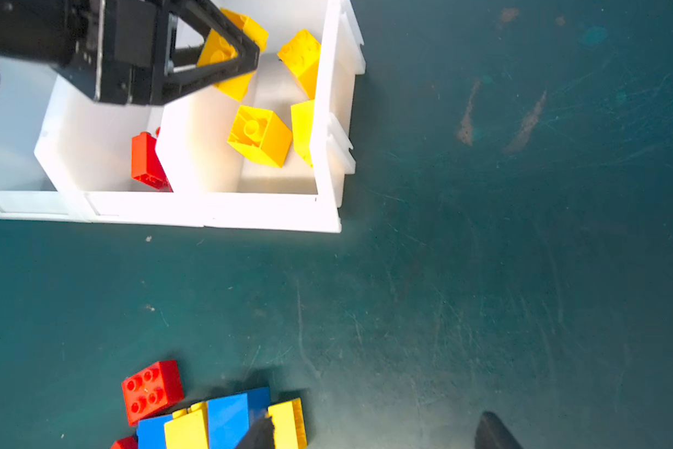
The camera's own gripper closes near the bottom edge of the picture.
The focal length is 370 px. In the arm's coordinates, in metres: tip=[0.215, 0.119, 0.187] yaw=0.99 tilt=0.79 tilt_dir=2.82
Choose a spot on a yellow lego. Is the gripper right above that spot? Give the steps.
Yellow lego: at (218, 56)
Spot straight below the gripper: (426, 379)
Gap right in the image ≈ -0.112 m
Gap up in the image ≈ 0.189 m
Image right, in the arm's axes = (cos(yaw), sin(yaw)) = (cos(0.99), sin(0.99)) = (0.549, 0.836)
Image up, in the arm's axes = (-sin(yaw), cos(yaw)) = (-0.836, 0.549)
Move = gap right * image right + gap up * image up = -0.112 * (0.549, 0.836) + 0.189 * (-0.836, 0.549) = (-0.219, 0.010) m
New position = tip + move = (0.215, 0.119) + (-0.219, 0.010) = (-0.004, 0.129) m
Length of the move = sqrt((-0.219)^2 + 0.010^2) = 0.219 m
Lined up (within 0.02 m)? 0.219 >= 0.02, so no
